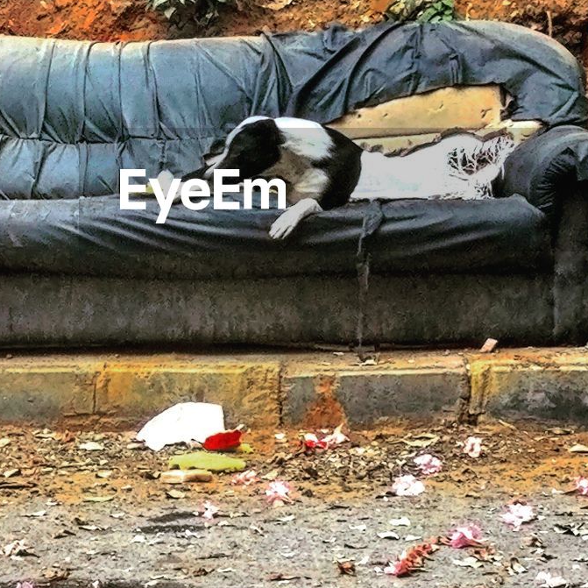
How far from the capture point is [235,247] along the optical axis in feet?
20.3

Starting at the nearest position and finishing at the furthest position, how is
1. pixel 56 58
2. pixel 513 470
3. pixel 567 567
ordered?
1. pixel 567 567
2. pixel 513 470
3. pixel 56 58

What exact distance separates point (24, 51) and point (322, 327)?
1856mm

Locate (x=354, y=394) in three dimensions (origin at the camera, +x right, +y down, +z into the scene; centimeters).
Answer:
(22, 36, 616)

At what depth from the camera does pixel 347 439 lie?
6.07 meters

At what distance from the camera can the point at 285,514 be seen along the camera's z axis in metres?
5.22

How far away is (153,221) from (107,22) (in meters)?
2.38

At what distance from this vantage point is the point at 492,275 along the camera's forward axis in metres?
6.35

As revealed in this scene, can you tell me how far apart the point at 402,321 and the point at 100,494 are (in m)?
1.46

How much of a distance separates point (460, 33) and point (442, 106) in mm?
339

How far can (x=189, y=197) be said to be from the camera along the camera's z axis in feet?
21.0

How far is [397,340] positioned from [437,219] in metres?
0.50

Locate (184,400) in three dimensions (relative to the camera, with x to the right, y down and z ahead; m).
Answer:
(-0.40, 0.38, 6.20)

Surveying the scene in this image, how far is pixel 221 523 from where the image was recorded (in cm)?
513

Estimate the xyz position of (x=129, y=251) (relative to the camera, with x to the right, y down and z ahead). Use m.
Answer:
(-0.60, -0.15, 6.18)

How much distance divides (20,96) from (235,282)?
1398 millimetres

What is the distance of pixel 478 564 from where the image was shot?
185 inches

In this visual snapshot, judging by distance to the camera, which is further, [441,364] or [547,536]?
[441,364]

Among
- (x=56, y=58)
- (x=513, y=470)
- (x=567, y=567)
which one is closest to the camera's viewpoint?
(x=567, y=567)

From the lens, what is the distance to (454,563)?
15.5 feet

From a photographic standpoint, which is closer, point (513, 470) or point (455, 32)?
point (513, 470)

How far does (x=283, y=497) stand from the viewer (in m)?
5.35

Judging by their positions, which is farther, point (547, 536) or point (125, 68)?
point (125, 68)
